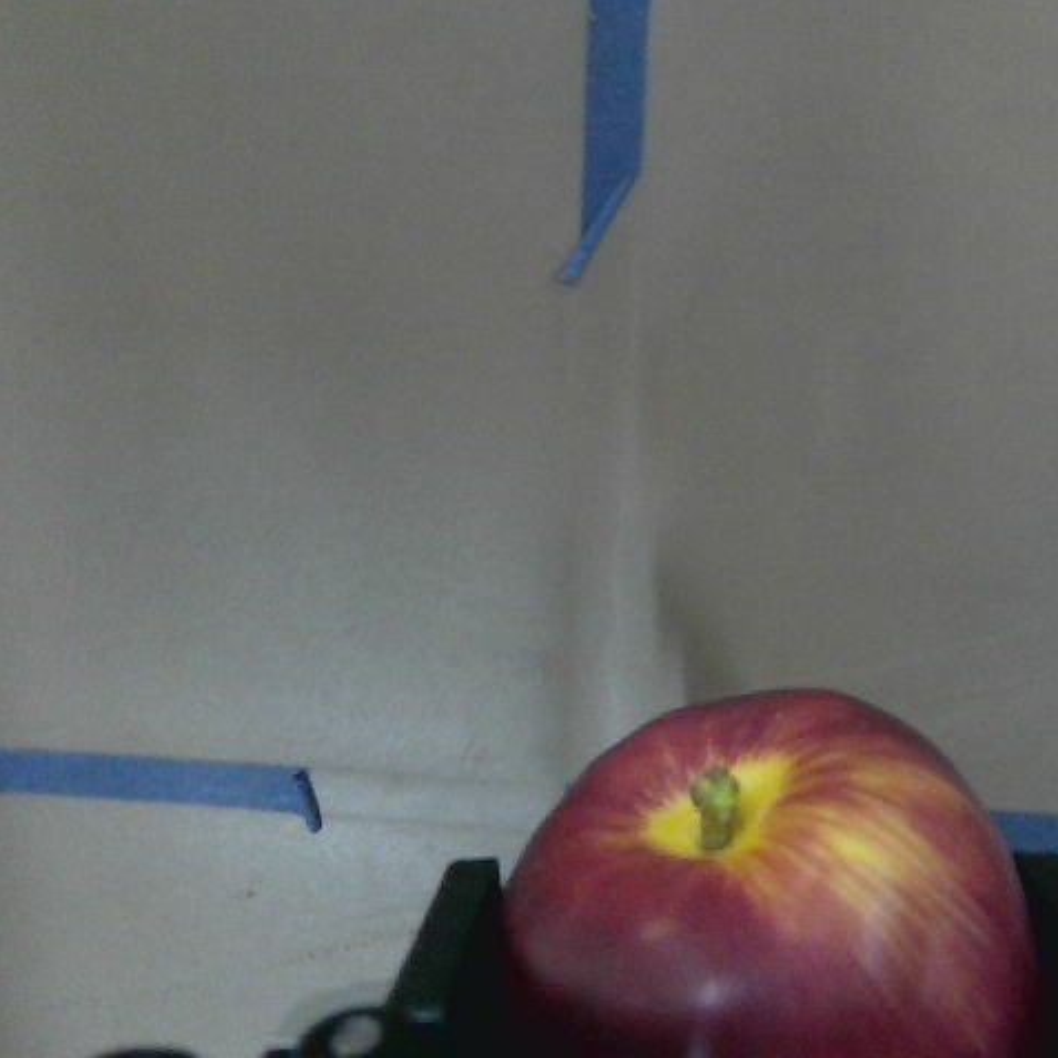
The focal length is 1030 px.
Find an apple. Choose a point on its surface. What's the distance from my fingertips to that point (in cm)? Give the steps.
Where the fingertips would meet: pixel (751, 899), depth: about 16.0 cm
Apple: pixel (770, 879), depth: about 12.2 cm
Forward = object depth - fingertip depth = 12.2 - 16.0 = -3.8 cm
Right of the fingertips: about -0.1 cm
Down from the fingertips: about -1.6 cm
Distance = sqrt(forward^2 + right^2 + down^2) = sqrt((-3.8)^2 + (-0.1)^2 + (-1.6)^2) = 4.1 cm
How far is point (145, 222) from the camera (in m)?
0.194
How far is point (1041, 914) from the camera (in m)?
0.136
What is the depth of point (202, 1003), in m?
0.235
